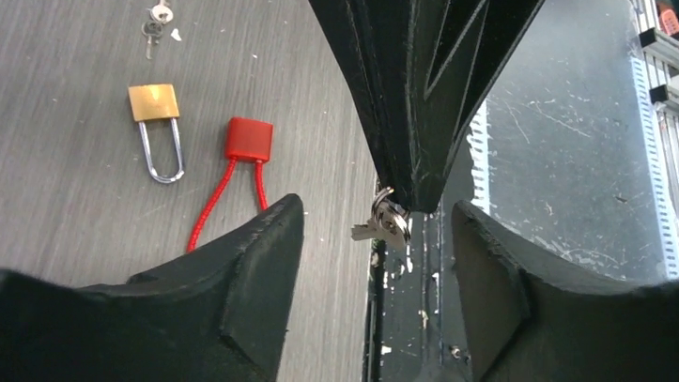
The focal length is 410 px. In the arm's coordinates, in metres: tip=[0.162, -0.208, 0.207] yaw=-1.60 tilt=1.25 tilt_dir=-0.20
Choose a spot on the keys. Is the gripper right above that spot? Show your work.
Keys: at (383, 221)
Going straight down, the gripper lands at: (374, 207)
Error right in the image: about -0.009 m (as if seen from straight overhead; perspective puts the point's pixel right of the landing spot)
Error up in the image: about -0.009 m
Image right, in the arm's axes = (cos(yaw), sin(yaw)) = (cos(-1.60), sin(-1.60)) = (-0.029, -1.000)
Image up, in the arm's axes = (-sin(yaw), cos(yaw)) = (1.000, -0.029)
Move = error right * image right + error up * image up = -0.009 * (-0.029, -1.000) + (-0.009) * (1.000, -0.029) = (-0.009, 0.009) m
Target = tip + move = (0.162, -0.208) + (-0.009, 0.009) = (0.153, -0.199) m
Distance to move = sqrt((-0.009)^2 + 0.009^2) = 0.013 m
Lined up (within 0.02 m)? 0.013 < 0.02, so yes
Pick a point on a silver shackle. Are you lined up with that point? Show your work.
Silver shackle: at (165, 179)
Going straight down, the gripper lands at: (374, 207)
Error right in the image: about -0.076 m
Error up in the image: about 0.051 m
Image right, in the arm's axes = (cos(yaw), sin(yaw)) = (cos(-1.60), sin(-1.60)) = (-0.029, -1.000)
Image up, in the arm's axes = (-sin(yaw), cos(yaw)) = (1.000, -0.029)
Move = error right * image right + error up * image up = -0.076 * (-0.029, -1.000) + 0.051 * (1.000, -0.029) = (0.053, 0.075) m
Target = tip + move = (0.162, -0.208) + (0.053, 0.075) = (0.215, -0.133) m
Distance to move = sqrt(0.053^2 + 0.075^2) = 0.092 m
Lined up (within 0.02 m)? 0.092 >= 0.02, so no
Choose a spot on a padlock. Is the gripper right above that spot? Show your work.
Padlock: at (154, 102)
Going straight down, the gripper lands at: (374, 207)
Error right in the image: about -0.091 m
Error up in the image: about 0.102 m
Image right, in the arm's axes = (cos(yaw), sin(yaw)) = (cos(-1.60), sin(-1.60)) = (-0.029, -1.000)
Image up, in the arm's axes = (-sin(yaw), cos(yaw)) = (1.000, -0.029)
Move = error right * image right + error up * image up = -0.091 * (-0.029, -1.000) + 0.102 * (1.000, -0.029) = (0.105, 0.088) m
Target = tip + move = (0.162, -0.208) + (0.105, 0.088) = (0.267, -0.120) m
Distance to move = sqrt(0.105^2 + 0.088^2) = 0.137 m
Lined up (within 0.02 m)? 0.137 >= 0.02, so no
